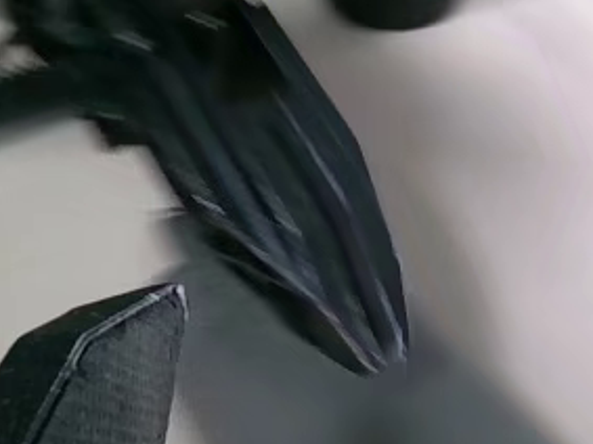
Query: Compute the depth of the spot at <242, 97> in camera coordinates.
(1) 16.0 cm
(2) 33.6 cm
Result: (1) 16.0 cm
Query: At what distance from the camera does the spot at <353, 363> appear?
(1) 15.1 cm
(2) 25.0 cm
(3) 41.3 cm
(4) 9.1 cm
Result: (1) 15.1 cm
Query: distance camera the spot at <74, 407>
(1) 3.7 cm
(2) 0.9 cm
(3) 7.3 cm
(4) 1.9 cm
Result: (3) 7.3 cm
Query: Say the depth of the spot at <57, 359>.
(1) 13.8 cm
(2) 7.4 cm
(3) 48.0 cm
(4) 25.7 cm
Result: (2) 7.4 cm
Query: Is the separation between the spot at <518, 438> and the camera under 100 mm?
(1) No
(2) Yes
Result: (1) No
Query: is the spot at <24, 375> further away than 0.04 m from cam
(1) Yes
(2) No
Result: (1) Yes
